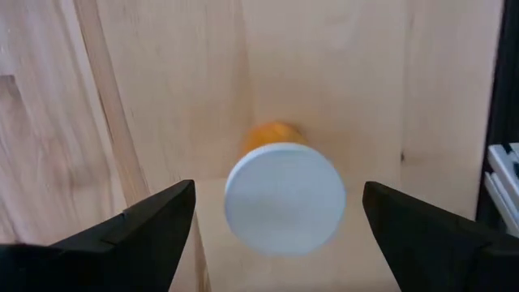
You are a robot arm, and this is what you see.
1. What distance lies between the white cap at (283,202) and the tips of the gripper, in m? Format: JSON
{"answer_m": 0.02}
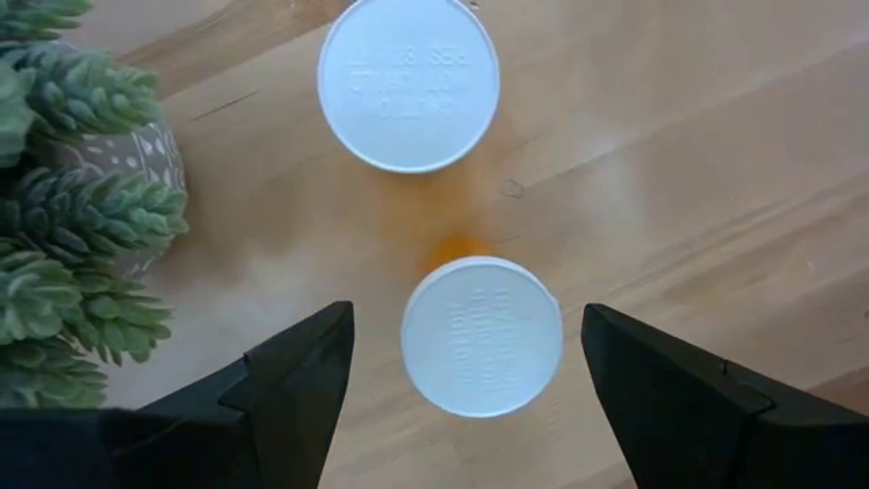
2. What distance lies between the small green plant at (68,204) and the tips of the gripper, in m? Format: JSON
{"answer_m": 0.09}
